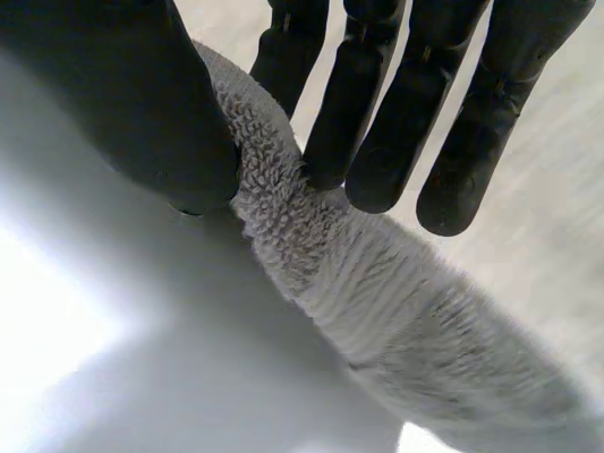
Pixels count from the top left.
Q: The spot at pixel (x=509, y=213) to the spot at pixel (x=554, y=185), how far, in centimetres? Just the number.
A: 5.2
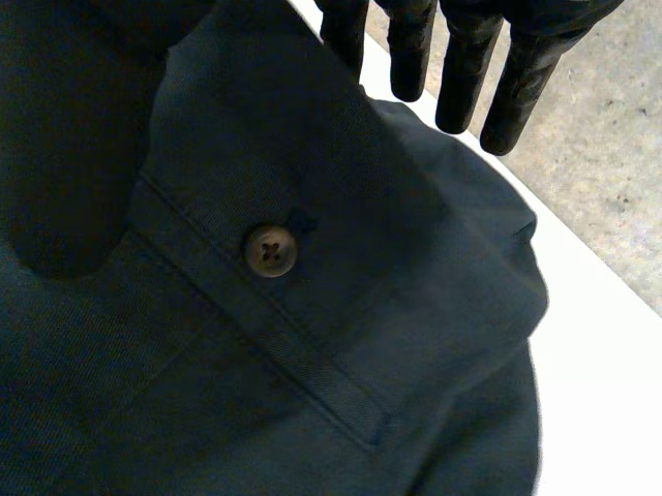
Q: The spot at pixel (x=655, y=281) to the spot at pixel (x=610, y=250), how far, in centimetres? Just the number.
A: 6.5
